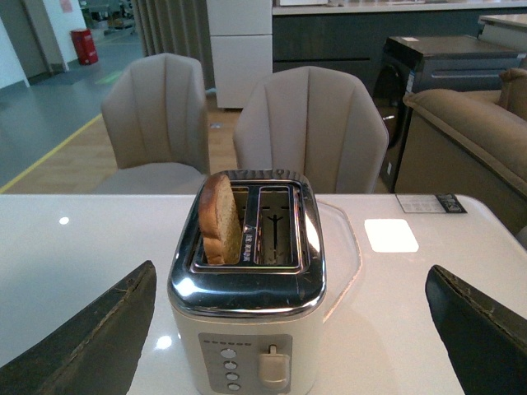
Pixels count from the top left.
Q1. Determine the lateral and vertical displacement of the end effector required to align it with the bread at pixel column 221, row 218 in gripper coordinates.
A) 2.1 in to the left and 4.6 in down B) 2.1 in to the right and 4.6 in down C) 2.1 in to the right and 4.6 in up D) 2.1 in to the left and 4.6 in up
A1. A) 2.1 in to the left and 4.6 in down

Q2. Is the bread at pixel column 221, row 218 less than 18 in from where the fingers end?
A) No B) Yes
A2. B) Yes

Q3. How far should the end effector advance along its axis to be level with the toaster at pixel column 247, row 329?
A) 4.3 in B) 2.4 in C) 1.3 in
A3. A) 4.3 in

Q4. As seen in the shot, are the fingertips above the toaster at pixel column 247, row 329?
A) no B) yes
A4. B) yes

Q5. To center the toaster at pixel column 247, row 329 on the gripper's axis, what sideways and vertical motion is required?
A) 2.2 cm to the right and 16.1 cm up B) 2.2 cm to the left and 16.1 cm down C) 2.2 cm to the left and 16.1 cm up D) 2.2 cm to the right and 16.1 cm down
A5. B) 2.2 cm to the left and 16.1 cm down

